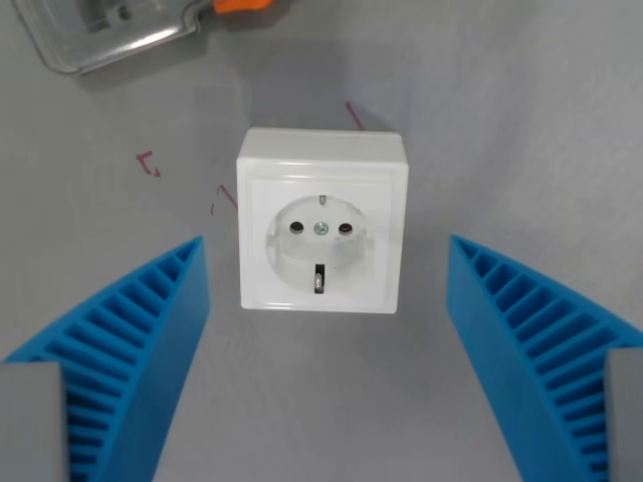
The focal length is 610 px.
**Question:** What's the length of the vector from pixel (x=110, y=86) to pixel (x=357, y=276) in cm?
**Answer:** 12.6 centimetres

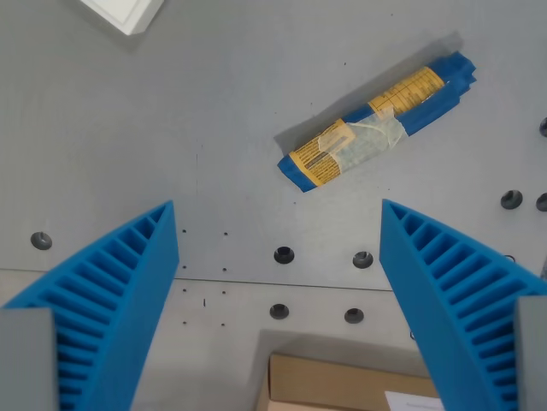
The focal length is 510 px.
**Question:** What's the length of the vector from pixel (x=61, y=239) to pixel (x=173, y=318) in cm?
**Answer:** 12.4 centimetres

